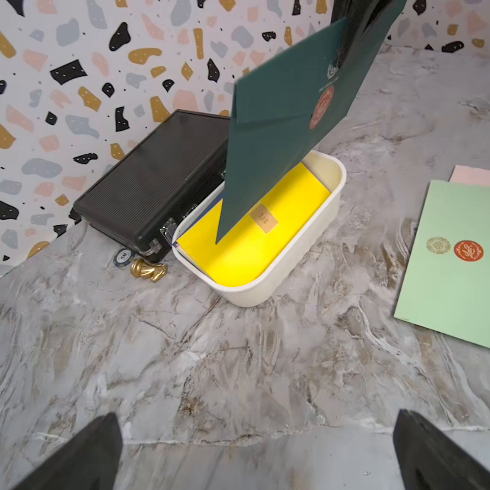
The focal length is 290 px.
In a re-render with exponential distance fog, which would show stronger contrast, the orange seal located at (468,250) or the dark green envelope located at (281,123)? The dark green envelope.
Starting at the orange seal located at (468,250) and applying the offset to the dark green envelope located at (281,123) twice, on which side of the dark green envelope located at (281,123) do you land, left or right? Left.
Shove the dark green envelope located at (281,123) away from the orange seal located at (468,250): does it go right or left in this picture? Left.
